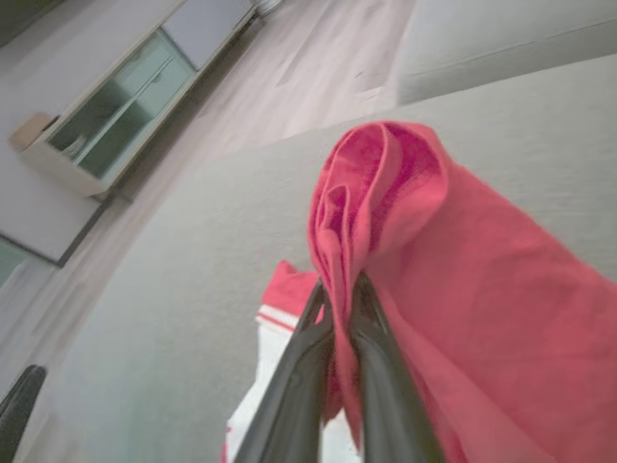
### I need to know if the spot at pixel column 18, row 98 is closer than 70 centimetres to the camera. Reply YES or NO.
NO

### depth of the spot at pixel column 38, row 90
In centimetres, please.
182.3 centimetres

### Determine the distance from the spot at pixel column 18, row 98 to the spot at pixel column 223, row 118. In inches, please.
40.3 inches

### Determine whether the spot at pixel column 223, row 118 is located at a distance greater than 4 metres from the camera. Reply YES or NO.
NO

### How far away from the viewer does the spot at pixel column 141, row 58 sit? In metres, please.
2.007 metres

